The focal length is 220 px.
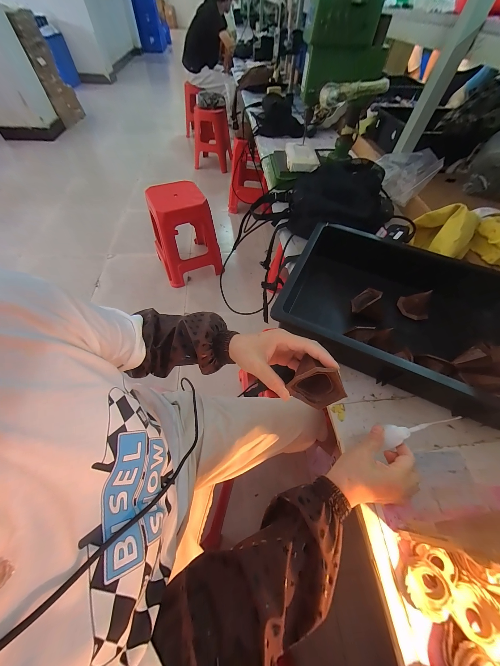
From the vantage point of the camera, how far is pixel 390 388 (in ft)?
1.314

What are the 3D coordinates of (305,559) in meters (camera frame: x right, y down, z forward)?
(0.063, 0.259, 0.249)

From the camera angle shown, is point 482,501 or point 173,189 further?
point 173,189

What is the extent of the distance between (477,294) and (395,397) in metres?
0.316

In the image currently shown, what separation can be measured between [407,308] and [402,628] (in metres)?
0.486

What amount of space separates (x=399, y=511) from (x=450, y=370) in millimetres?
238

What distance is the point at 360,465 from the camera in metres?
0.288

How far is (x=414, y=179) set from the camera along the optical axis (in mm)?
653

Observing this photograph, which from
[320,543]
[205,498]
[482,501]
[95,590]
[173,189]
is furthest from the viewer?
[173,189]

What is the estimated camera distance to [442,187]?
73.1 centimetres

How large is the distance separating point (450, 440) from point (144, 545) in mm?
457

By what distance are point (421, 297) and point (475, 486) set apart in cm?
32.8

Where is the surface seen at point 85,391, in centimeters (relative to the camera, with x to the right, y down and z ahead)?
(-15.8, 5.6, 20.9)

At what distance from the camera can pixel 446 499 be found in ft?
1.029

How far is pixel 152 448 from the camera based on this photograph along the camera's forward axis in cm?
25.1

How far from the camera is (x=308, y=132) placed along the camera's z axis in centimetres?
100.7

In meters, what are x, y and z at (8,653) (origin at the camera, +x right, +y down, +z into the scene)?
(-0.142, 0.188, 0.128)

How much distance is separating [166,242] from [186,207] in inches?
9.47

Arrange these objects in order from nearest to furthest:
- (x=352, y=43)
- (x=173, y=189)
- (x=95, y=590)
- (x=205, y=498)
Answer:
(x=95, y=590), (x=205, y=498), (x=352, y=43), (x=173, y=189)

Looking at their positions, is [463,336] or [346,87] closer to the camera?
[463,336]

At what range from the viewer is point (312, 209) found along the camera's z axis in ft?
1.823

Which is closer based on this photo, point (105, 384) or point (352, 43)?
point (105, 384)

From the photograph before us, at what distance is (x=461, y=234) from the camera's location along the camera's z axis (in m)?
0.479
